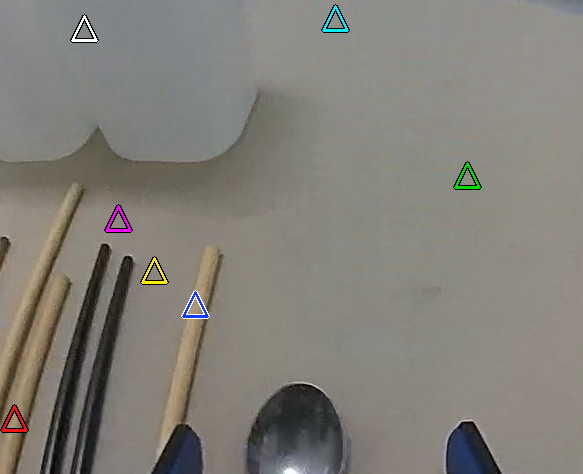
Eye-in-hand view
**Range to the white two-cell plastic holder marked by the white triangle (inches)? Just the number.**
6.9

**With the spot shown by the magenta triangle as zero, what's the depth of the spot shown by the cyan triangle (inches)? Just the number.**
3.0

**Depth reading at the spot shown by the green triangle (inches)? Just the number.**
8.0

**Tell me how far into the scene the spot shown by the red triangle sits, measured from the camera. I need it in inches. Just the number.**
6.3

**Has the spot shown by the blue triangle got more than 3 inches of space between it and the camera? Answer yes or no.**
yes

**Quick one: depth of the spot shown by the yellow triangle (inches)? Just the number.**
7.7

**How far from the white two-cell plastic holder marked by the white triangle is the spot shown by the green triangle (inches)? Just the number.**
6.1

